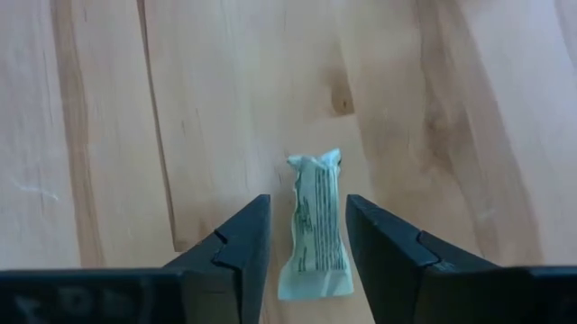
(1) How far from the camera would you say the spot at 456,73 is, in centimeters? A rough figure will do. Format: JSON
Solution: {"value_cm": 12}
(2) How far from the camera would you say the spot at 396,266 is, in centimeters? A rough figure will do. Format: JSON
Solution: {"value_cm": 7}
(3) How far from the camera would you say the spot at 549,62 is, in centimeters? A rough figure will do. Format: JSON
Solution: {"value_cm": 11}
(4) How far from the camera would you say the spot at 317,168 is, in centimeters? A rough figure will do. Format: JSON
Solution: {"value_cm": 11}
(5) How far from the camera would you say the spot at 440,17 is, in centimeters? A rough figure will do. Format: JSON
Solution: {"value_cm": 12}
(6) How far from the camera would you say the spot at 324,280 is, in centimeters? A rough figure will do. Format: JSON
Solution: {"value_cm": 11}
